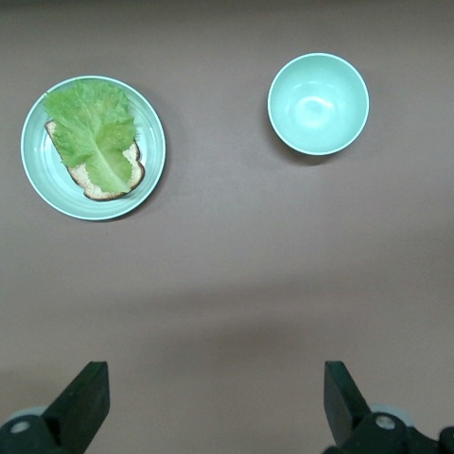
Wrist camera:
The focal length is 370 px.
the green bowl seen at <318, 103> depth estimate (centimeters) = 52.3
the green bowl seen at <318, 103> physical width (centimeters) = 13.4
